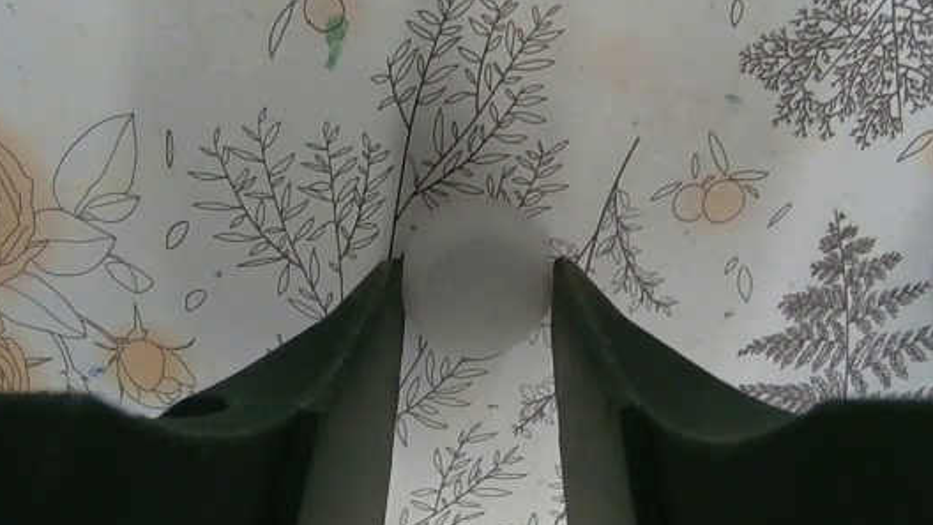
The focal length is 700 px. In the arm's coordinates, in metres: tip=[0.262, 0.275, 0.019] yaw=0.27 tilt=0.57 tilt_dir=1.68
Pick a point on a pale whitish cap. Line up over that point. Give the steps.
Pale whitish cap: pixel (477, 258)
Spot straight below the gripper: (478, 275)
Gap right in the picture ≈ 0.000 m
Gap up in the picture ≈ 0.003 m
Picture right, in the arm's axes = (cos(yaw), sin(yaw)) = (cos(0.27), sin(0.27)) = (0.964, 0.267)
Picture up, in the arm's axes = (-sin(yaw), cos(yaw)) = (-0.267, 0.964)
Move = gap right × picture right + gap up × picture up = 0.000 × (0.964, 0.267) + 0.003 × (-0.267, 0.964) = (-0.001, 0.003) m
Target = tip + move = (0.262, 0.275) + (-0.001, 0.003) = (0.261, 0.278) m
Length of the move = √((-0.001)² + 0.003²) = 0.003 m
Lined up before the move (within 0.02 m)? 0.003 < 0.02, so yes
